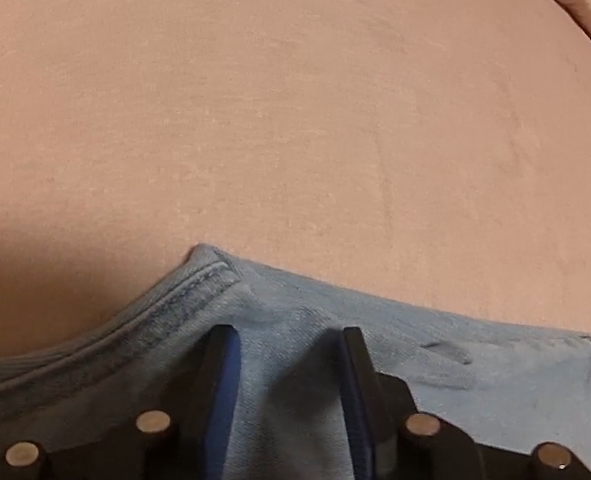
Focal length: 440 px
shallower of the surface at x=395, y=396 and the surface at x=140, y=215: The surface at x=395, y=396
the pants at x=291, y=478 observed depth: 11.0 cm
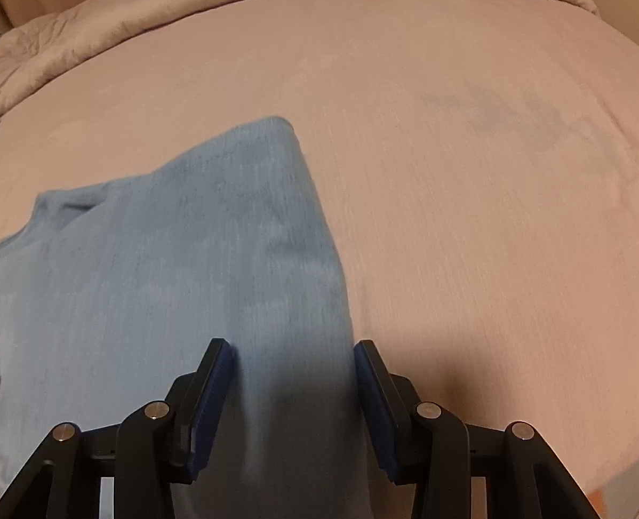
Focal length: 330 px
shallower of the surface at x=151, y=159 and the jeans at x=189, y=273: The jeans at x=189, y=273
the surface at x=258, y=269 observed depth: 13.0 cm
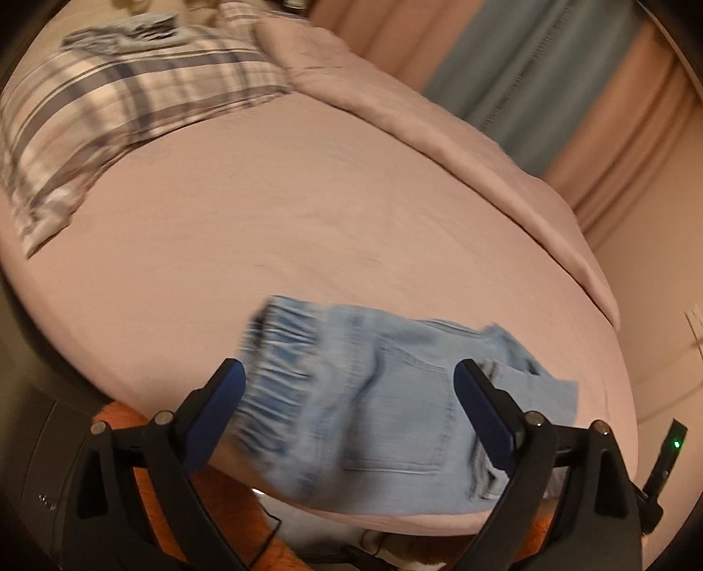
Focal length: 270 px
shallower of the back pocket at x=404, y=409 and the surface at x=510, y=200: The back pocket at x=404, y=409
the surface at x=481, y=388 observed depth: 8.3 cm
